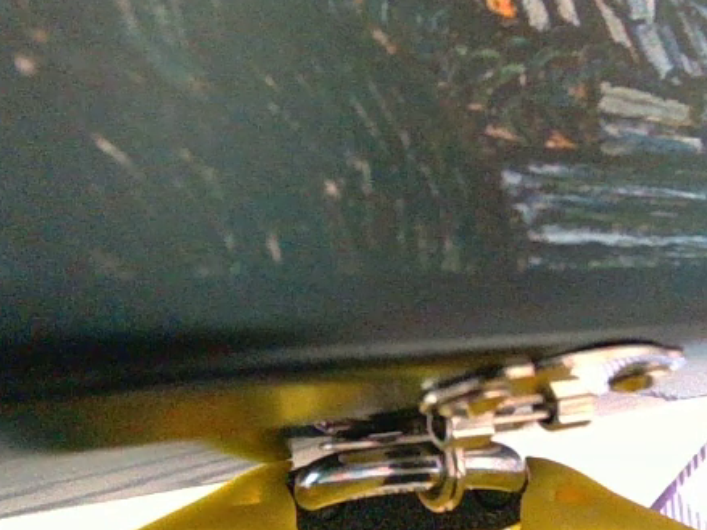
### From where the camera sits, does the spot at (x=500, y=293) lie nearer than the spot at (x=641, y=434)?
yes

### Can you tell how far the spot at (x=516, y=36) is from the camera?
Roughly 7.0 cm.

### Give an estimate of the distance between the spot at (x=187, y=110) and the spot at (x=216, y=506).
About 4.9 cm apart.

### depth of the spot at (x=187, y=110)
About 5.3 cm.

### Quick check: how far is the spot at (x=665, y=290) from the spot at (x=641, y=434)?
About 53.2 cm, straight-line.

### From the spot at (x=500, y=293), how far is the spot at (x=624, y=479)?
It comes to 59.4 cm.

